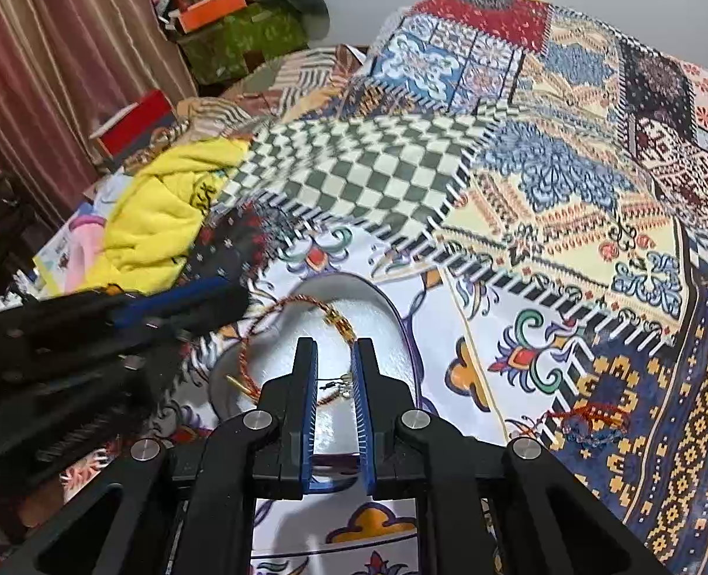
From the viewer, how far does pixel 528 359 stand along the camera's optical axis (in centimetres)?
17.5

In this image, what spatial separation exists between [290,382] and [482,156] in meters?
0.20

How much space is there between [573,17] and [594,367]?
650 millimetres

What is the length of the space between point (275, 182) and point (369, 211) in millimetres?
83

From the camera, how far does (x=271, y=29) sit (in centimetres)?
123.0

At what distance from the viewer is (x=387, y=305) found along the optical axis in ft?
0.57

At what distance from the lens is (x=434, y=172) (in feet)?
0.78

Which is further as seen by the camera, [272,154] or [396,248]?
[272,154]

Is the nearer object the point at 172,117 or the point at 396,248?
the point at 396,248

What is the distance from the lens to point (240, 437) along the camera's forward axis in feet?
0.24

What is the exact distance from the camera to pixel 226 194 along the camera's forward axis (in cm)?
33.6

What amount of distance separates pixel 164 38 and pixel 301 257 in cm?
174.0

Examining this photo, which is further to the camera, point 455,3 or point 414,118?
point 455,3

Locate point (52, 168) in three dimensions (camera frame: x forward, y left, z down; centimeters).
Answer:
(110.7, 131.5, -50.0)

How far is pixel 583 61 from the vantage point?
404 mm

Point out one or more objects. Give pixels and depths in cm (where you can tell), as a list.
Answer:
- red thread bracelet (589,416)
- small charm (337,388): 16.3 cm
- red-and-gold braided bracelet (305,311)

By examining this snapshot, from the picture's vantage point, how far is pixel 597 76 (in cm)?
38.6

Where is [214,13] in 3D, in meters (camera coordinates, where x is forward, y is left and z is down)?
(1.032, 0.530, -1.070)
